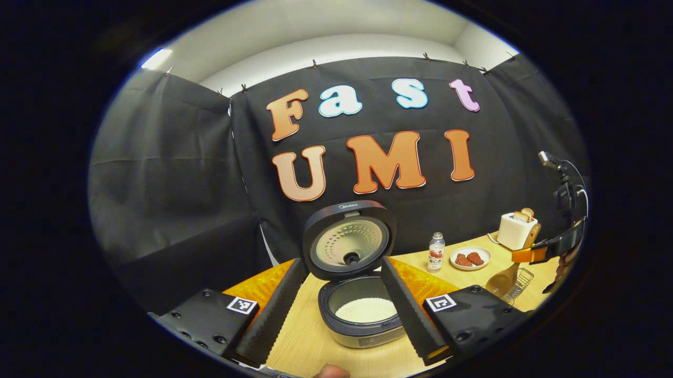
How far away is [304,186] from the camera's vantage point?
910 millimetres

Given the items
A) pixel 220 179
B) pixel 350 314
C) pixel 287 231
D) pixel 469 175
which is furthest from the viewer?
pixel 287 231

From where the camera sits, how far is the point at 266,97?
34.58 inches

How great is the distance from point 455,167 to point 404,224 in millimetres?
434

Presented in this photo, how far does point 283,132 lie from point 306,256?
2.644ft

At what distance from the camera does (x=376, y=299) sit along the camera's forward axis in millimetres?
423

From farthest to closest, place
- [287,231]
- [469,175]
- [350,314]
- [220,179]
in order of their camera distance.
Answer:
1. [287,231]
2. [220,179]
3. [469,175]
4. [350,314]

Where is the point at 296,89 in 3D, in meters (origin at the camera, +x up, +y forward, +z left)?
(0.710, 0.825, 0.248)

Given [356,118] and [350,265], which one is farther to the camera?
[356,118]

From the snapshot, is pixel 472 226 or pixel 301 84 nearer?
pixel 472 226

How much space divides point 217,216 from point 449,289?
964mm

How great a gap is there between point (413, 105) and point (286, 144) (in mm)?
742

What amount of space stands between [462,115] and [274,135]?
3.586 ft

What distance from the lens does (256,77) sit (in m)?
0.882

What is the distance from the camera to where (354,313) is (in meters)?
0.372

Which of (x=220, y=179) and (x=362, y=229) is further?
(x=220, y=179)

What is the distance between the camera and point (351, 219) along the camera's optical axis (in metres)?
0.346

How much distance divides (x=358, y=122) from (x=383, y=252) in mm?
692

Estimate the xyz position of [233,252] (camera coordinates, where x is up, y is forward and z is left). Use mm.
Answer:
(-382, 746, 577)

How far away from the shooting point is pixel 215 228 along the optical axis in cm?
68.0

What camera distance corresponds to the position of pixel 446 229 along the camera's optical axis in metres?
0.754

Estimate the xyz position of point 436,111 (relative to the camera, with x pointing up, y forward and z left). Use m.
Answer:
(0.481, 0.675, -0.520)

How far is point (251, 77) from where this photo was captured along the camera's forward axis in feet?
2.920
